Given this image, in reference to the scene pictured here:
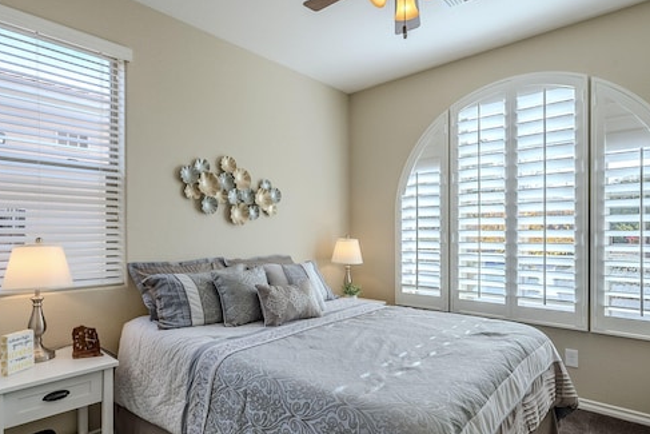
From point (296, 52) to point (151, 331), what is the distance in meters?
2.58

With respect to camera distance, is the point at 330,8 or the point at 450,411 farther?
the point at 330,8

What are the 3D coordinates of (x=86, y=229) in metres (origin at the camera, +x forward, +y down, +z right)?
(2.42, 0.08, -1.50)

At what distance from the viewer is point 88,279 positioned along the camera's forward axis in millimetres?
2412

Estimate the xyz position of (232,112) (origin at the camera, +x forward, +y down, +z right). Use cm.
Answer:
(330, -86, -77)

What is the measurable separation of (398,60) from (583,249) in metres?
2.21

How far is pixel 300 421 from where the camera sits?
1326 mm

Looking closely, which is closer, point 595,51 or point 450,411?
point 450,411

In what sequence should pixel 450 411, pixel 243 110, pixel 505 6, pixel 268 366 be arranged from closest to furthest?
1. pixel 450 411
2. pixel 268 366
3. pixel 505 6
4. pixel 243 110

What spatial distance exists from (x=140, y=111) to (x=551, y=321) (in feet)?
11.1

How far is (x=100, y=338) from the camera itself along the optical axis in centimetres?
242

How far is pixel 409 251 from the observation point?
3841 millimetres

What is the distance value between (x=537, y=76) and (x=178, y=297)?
3.13 meters

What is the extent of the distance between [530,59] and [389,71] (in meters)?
1.23

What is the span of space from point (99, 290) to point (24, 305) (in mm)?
385

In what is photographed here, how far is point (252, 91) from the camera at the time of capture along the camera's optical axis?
347 cm

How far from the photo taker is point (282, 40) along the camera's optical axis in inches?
129

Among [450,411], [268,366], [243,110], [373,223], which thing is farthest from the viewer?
[373,223]

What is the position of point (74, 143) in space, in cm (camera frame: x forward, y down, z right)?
(242, -45, -155)

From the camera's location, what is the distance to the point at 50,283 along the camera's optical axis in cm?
191

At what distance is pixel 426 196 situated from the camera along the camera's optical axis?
12.3ft

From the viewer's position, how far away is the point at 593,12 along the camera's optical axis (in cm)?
289

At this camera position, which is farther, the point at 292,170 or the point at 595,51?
the point at 292,170
